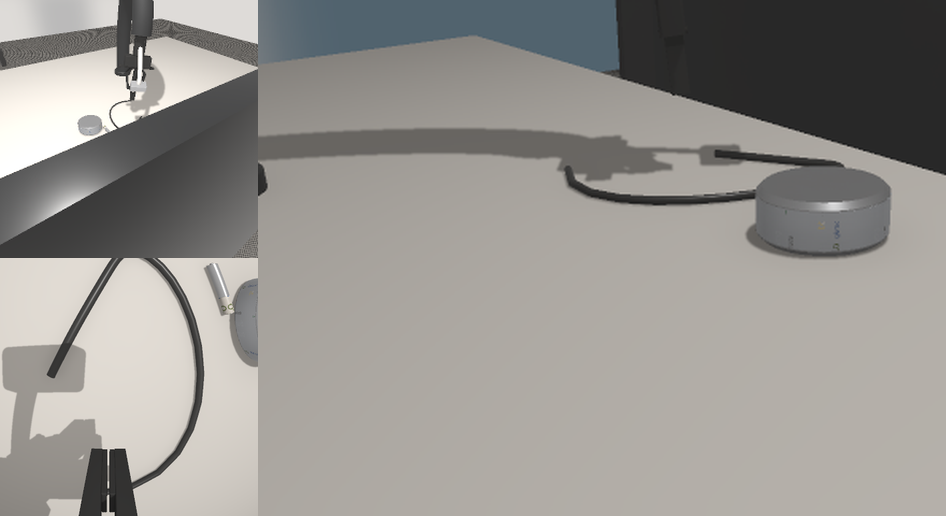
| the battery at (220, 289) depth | 13.3 cm |
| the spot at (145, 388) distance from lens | 15.4 cm |
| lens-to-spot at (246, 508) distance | 28.0 cm |
